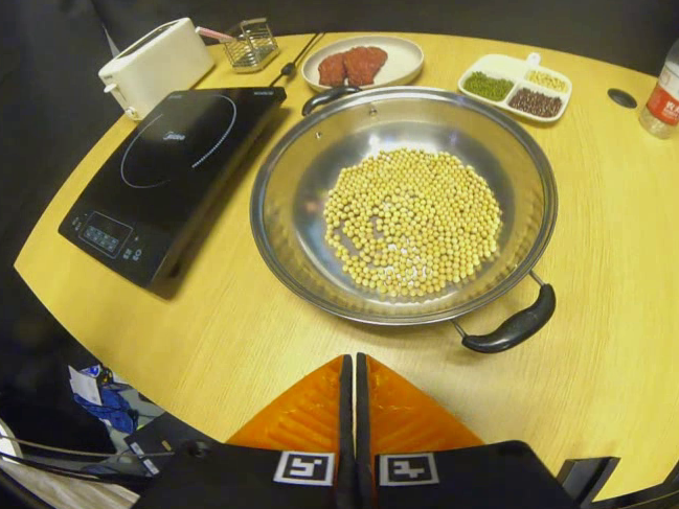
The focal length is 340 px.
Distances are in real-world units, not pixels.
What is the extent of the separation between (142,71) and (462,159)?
59.7 cm

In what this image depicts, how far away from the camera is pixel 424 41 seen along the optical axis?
52.1 centimetres

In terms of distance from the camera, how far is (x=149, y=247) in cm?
32.8

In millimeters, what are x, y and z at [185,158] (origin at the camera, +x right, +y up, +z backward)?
(-203, 137, -388)

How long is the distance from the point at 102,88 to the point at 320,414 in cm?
129.0

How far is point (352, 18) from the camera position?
0.56 metres

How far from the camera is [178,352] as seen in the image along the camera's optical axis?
322 mm

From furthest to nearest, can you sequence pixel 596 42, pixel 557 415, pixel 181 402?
pixel 596 42, pixel 181 402, pixel 557 415

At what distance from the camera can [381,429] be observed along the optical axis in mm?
95

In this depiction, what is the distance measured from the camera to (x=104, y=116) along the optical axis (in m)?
0.93

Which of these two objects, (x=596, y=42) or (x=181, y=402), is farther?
(x=596, y=42)

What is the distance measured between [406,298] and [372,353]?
64 mm

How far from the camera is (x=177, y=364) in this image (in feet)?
1.04

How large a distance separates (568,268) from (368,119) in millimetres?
283

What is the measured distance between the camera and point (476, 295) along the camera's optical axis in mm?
235

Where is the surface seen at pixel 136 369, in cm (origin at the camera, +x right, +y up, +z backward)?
(-23.7, -15.9, -32.1)

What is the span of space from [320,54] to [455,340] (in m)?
0.56

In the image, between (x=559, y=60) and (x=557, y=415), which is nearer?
(x=557, y=415)

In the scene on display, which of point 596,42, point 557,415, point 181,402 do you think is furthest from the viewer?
point 596,42

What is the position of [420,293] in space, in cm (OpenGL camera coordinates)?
(7.3, -4.1, -29.7)

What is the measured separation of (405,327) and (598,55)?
68.7 centimetres

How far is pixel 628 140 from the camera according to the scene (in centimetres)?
31.3
